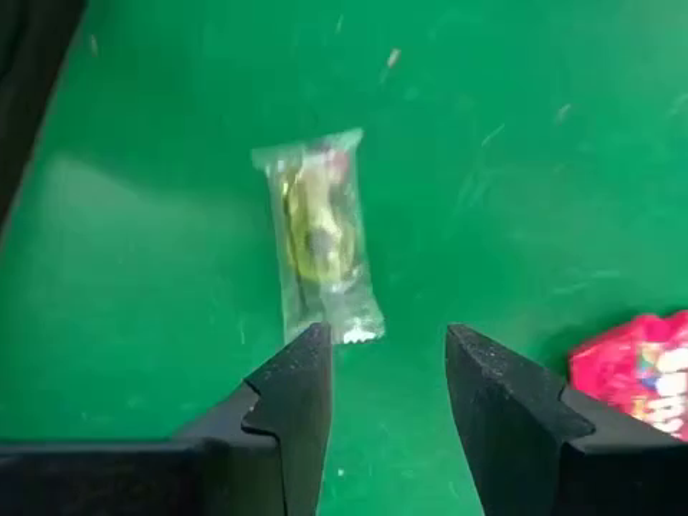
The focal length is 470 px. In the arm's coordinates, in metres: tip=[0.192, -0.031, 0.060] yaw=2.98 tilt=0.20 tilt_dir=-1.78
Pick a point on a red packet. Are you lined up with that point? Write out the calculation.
Red packet: at (667, 367)
Going straight down, the gripper lands at: (373, 284)
Gap right in the picture ≈ 0.108 m
Gap up in the picture ≈ -0.029 m
Picture right, in the arm's axes = (cos(yaw), sin(yaw)) = (cos(2.98), sin(2.98)) = (-0.987, 0.161)
Picture up, in the arm's axes = (-sin(yaw), cos(yaw)) = (-0.161, -0.987)
Move = gap right × picture right + gap up × picture up = 0.108 × (-0.987, 0.161) + (-0.029) × (-0.161, -0.987) = (-0.102, 0.046) m
New position = tip + move = (0.192, -0.031) + (-0.102, 0.046) = (0.090, 0.015) m
Length of the move = √((-0.102)² + 0.046²) = 0.112 m
Lined up (within 0.02 m)? 0.112 ≥ 0.02, so no
